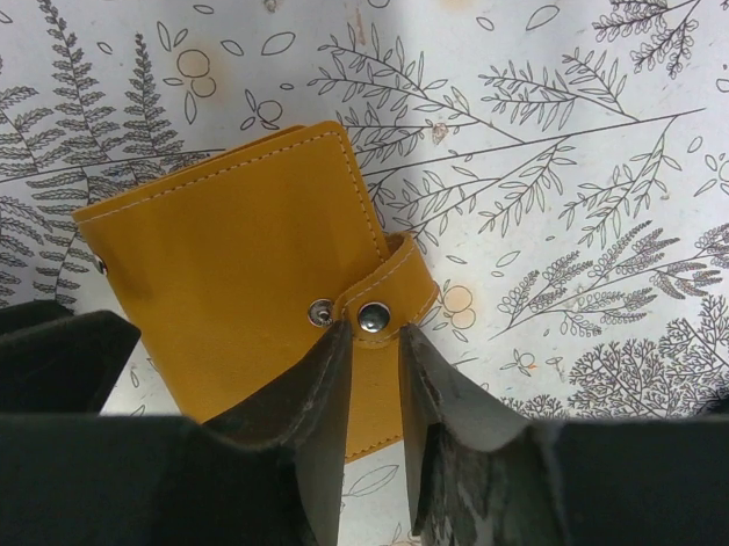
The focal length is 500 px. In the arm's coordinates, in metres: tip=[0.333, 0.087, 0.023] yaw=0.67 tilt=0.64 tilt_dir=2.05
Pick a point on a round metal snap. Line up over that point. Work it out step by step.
Round metal snap: pixel (374, 313)
Spot straight below the gripper: (374, 333)
Offset right in the image ~ 0.000 m
Offset up in the image ~ 0.006 m
Image right, in the arm's axes = (cos(yaw), sin(yaw)) = (cos(0.67), sin(0.67)) = (0.784, 0.621)
Image up, in the arm's axes = (-sin(yaw), cos(yaw)) = (-0.621, 0.784)
Move = offset right * image right + offset up * image up = 0.000 * (0.784, 0.621) + 0.006 * (-0.621, 0.784) = (-0.004, 0.005) m
Target = tip + move = (0.333, 0.087) + (-0.004, 0.005) = (0.329, 0.092) m
Distance to move = sqrt((-0.004)**2 + 0.005**2) = 0.006 m
Lined up before moving (within 0.02 m)? 0.006 < 0.02, so yes
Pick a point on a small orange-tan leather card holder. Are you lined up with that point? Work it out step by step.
Small orange-tan leather card holder: pixel (240, 239)
Spot straight below the gripper: (374, 333)
Offset right in the image ~ -0.038 m
Offset up in the image ~ 0.030 m
Image right, in the arm's axes = (cos(yaw), sin(yaw)) = (cos(0.67), sin(0.67)) = (0.784, 0.621)
Image up, in the arm's axes = (-sin(yaw), cos(yaw)) = (-0.621, 0.784)
Move = offset right * image right + offset up * image up = -0.038 * (0.784, 0.621) + 0.030 * (-0.621, 0.784) = (-0.048, 0.000) m
Target = tip + move = (0.333, 0.087) + (-0.048, 0.000) = (0.285, 0.087) m
Distance to move = sqrt((-0.048)**2 + 0.000**2) = 0.048 m
Lined up (within 0.02 m)? 0.048 >= 0.02, so no
